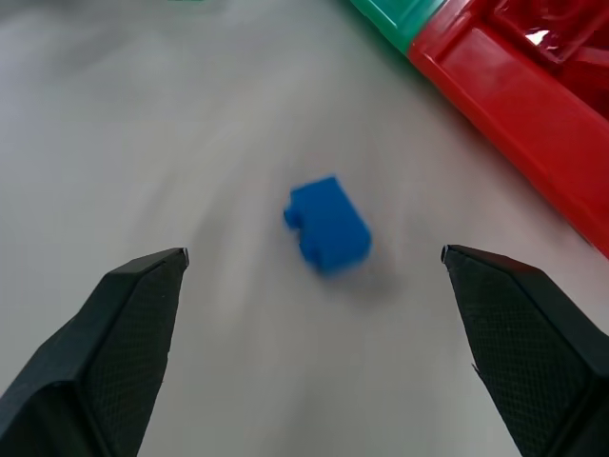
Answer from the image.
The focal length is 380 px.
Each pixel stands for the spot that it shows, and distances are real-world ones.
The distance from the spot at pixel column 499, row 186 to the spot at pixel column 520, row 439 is 130 millimetres.
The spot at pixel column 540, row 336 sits 65 millimetres from the camera.
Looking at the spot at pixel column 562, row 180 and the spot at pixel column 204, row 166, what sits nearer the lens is the spot at pixel column 562, row 180.
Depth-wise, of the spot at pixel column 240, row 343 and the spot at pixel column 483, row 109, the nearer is the spot at pixel column 240, row 343.
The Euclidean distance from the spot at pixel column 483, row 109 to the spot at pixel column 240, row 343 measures 138 millimetres.
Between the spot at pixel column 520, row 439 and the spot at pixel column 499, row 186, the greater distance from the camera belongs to the spot at pixel column 499, row 186.
